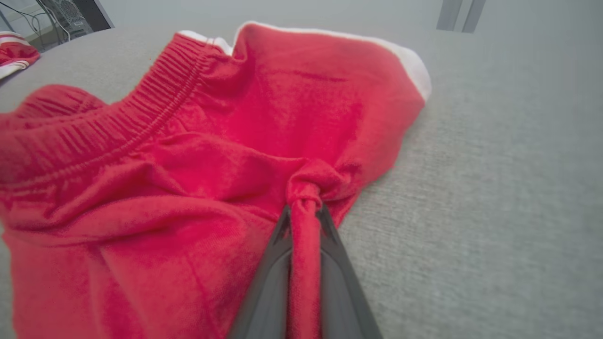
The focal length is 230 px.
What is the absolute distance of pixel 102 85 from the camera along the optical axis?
0.211 m

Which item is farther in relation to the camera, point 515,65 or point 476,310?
point 515,65

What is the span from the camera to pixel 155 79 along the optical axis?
0.385 ft

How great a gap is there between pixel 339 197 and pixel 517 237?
66 millimetres

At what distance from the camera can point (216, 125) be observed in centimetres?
12.1

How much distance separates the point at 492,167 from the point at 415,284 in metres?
0.069

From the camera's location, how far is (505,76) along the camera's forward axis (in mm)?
161

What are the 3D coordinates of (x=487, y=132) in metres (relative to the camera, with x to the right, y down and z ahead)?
(0.100, -0.019, 0.120)

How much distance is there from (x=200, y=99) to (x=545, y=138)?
0.588 feet

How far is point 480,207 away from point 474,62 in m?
0.149

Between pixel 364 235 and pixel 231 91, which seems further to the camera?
pixel 231 91

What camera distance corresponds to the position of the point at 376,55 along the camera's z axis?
0.103 metres

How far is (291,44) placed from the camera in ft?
0.352

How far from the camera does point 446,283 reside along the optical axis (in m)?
0.074

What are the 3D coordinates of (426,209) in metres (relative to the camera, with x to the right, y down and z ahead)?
(0.051, 0.017, 0.092)

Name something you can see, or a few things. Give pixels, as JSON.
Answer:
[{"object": "red cloth", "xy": [305, 221]}]

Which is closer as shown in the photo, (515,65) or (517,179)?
(517,179)

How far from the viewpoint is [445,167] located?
106 mm
